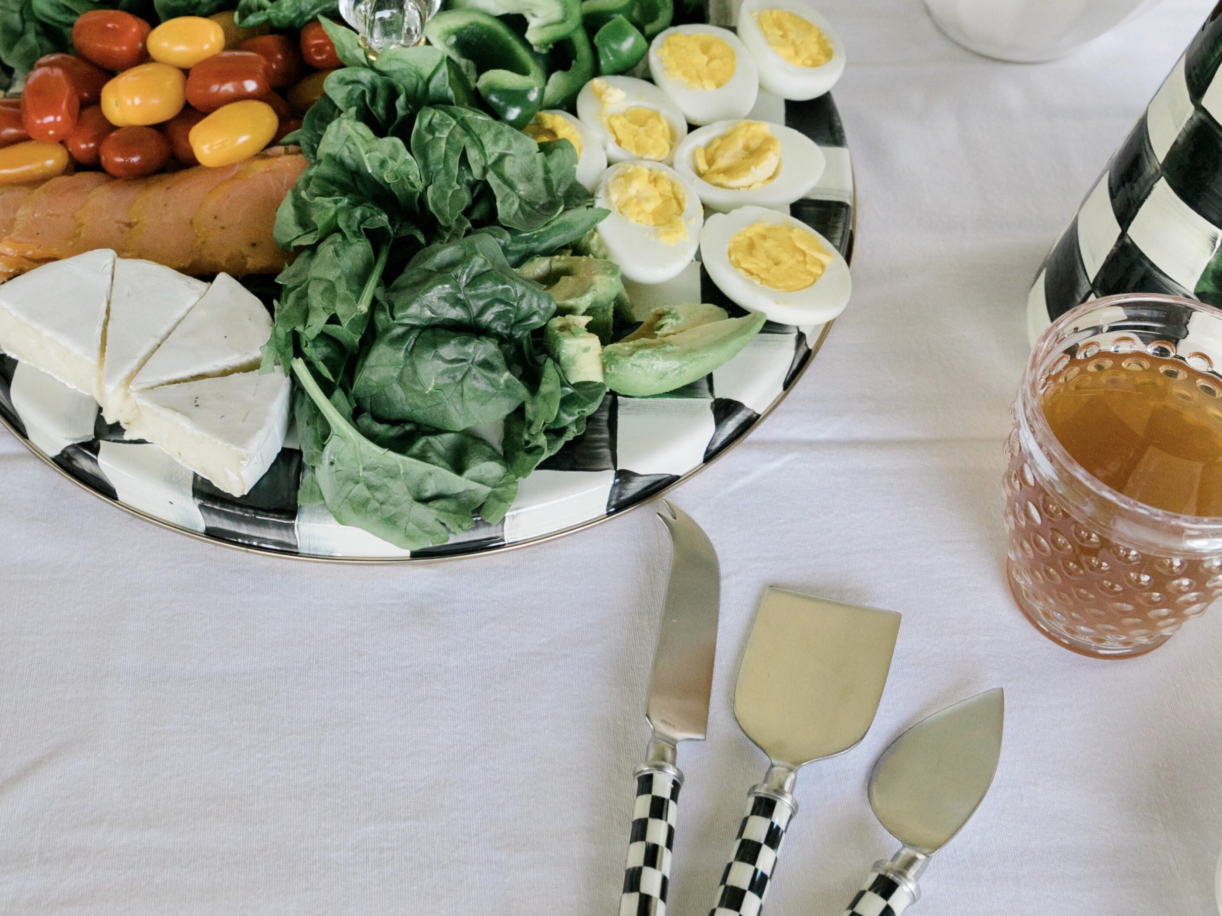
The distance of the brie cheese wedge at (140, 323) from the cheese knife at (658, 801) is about 255 millimetres.
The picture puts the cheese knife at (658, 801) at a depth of 695 millimetres.
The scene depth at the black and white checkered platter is 756 millimetres.
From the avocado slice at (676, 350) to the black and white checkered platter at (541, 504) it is 79 millimetres.
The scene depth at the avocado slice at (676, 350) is 781 millimetres.
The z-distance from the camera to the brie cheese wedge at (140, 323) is 771 millimetres.
